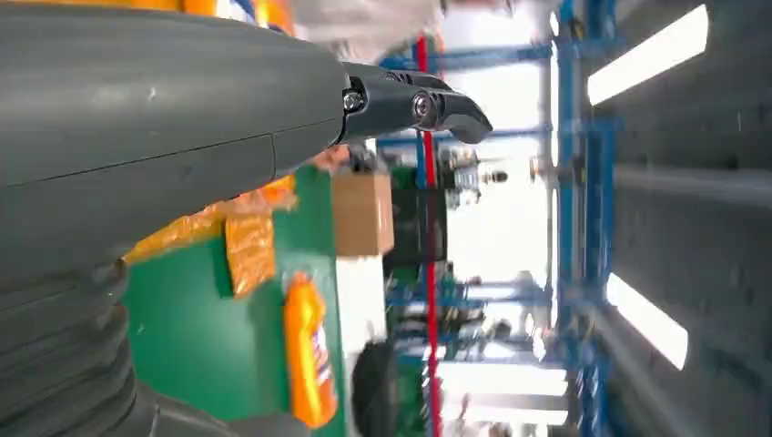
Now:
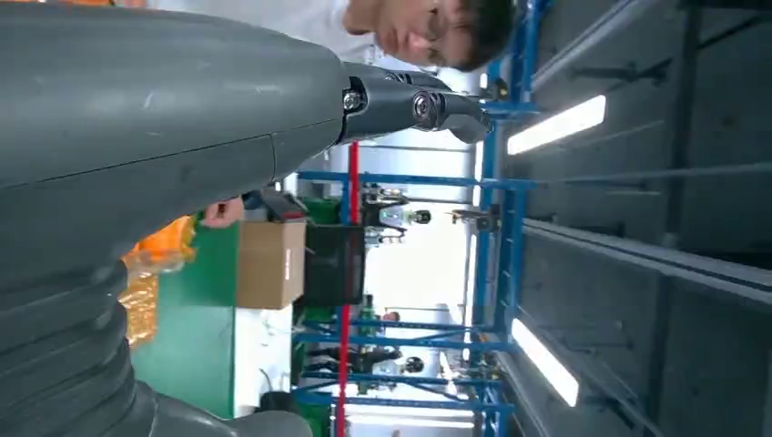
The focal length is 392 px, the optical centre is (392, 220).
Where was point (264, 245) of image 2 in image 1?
[355, 197]
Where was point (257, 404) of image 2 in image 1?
[362, 350]
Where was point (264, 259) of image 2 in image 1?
[357, 209]
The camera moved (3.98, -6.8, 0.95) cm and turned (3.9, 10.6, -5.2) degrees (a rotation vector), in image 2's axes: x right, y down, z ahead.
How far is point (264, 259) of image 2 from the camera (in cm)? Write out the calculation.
In image 1: (357, 209)
Lens distortion: small
Corrected for the turn = (357, 209) rotated by (-3.9, -10.6, 5.2) degrees = (282, 229)
Parallax in y = 229 - 259 = -30 px
Pixels from centre = 229 - 220 = 9 px
Depth = (focal length * move down - pixels from centre * move ahead) / parallax = (392 * (-6.8) - 9 * 0.95) / (-30) = (-2665.6 - 8.55) / (-30) = -2674.15 / (-30) = 89.1 cm
